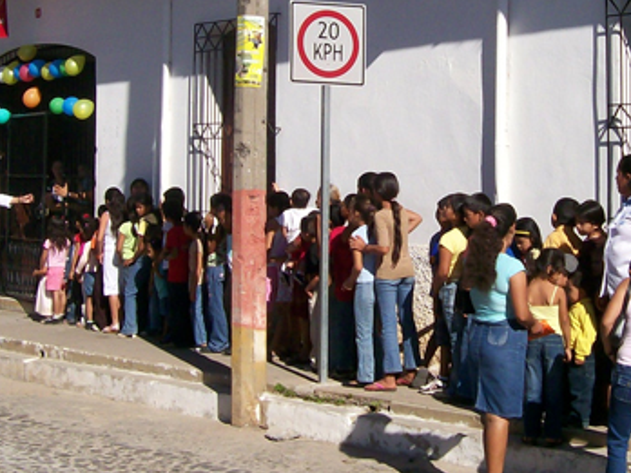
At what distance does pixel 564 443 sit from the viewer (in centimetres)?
697

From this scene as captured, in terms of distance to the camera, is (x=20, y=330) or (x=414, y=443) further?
(x=20, y=330)

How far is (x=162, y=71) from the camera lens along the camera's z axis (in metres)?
12.4

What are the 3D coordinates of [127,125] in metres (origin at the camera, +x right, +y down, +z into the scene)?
(-2.00, -1.19, 12.97)

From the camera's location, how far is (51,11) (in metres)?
14.0

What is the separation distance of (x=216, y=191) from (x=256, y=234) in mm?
3670

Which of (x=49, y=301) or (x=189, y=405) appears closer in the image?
(x=189, y=405)

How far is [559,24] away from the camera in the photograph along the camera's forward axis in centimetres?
885

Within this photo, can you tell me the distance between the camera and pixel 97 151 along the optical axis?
13.4m

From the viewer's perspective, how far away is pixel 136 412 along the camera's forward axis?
9.25m

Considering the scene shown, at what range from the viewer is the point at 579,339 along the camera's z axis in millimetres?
7106

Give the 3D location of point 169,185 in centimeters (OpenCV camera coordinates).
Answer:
(-149, -52, 1242)

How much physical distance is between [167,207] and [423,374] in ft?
11.1

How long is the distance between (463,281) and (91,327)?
6.82 metres

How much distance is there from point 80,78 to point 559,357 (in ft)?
28.0

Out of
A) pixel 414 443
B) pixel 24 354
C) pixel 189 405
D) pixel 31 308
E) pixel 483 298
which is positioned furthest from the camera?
pixel 31 308

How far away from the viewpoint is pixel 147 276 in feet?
38.7

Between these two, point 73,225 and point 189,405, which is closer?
point 189,405

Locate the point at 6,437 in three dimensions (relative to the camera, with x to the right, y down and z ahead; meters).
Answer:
(-2.06, 1.35, 8.24)

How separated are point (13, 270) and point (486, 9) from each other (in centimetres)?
789

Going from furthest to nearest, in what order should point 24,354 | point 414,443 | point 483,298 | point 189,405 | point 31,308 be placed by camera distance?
1. point 31,308
2. point 24,354
3. point 189,405
4. point 414,443
5. point 483,298

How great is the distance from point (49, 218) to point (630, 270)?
8.75 meters

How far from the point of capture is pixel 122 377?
32.0 feet
